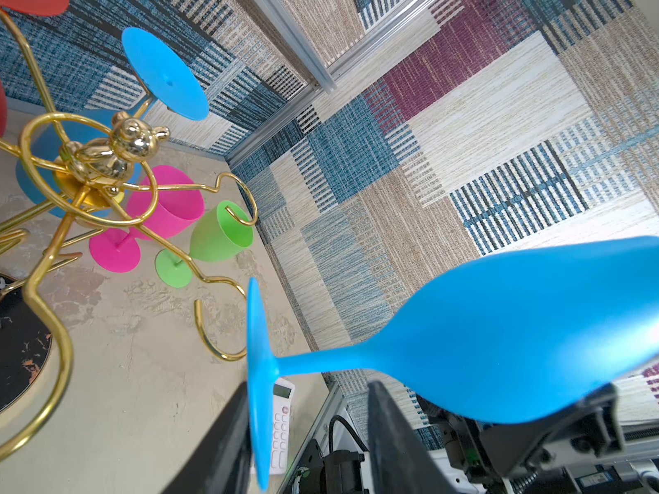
i need the depth for the point at [86, 476]
Measure in centimetres. Leave out the unit.
Answer:
29.9
Camera-to-point at [351, 49] range? Measure in centimetres. Leave out the unit.
Answer:
71.2
Check which of the point at [272, 167] and the point at [636, 206] is farther from the camera.
Answer:
point at [272, 167]
